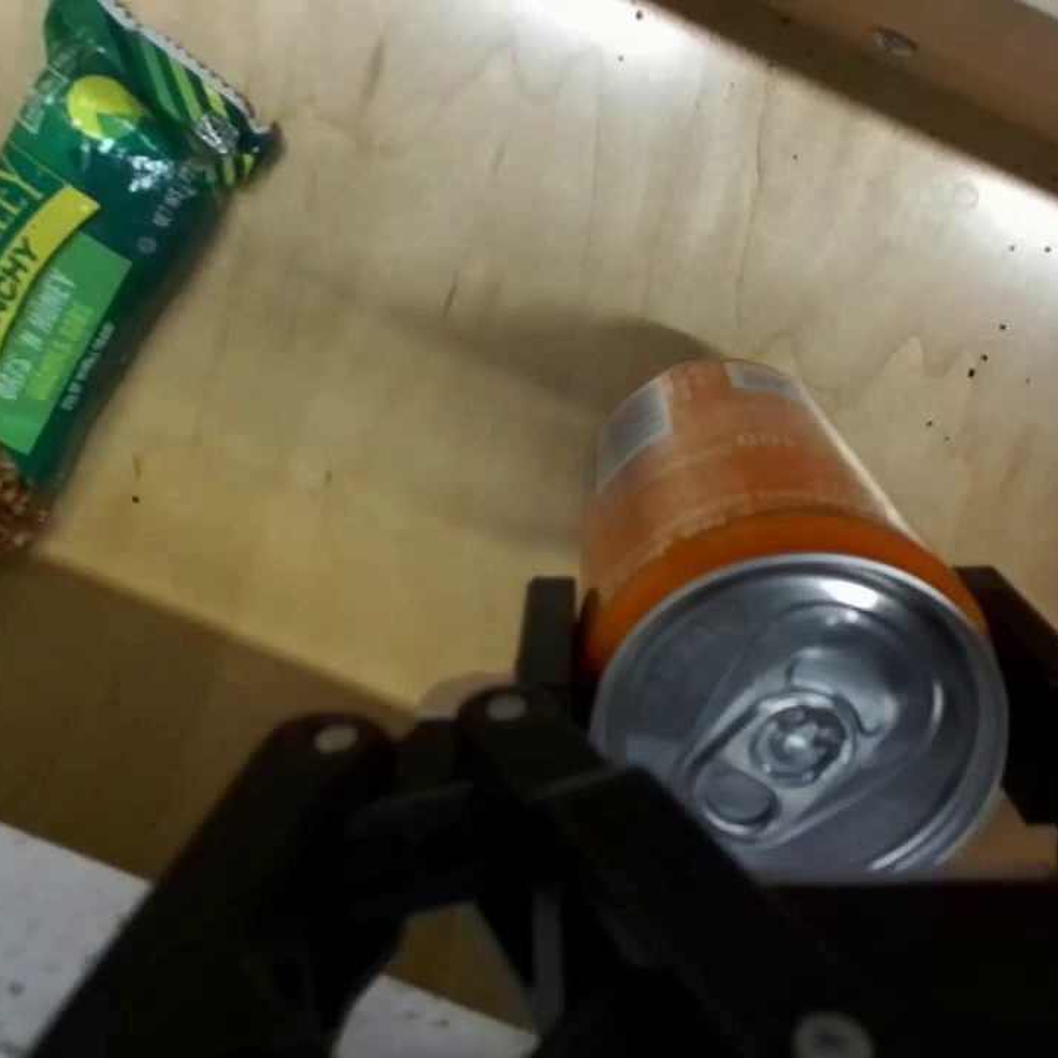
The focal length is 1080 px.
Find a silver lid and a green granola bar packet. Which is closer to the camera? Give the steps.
Silver lid: pixel (800, 695), depth ≈ 14.1 cm
Green granola bar packet: pixel (134, 144), depth ≈ 22.5 cm
Compare the depths: 14.1 < 22.5
Answer: silver lid
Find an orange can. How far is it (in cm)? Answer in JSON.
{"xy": [735, 482], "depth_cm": 15.4}
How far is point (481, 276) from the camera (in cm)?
24.9
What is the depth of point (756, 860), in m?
0.147
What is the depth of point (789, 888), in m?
0.098
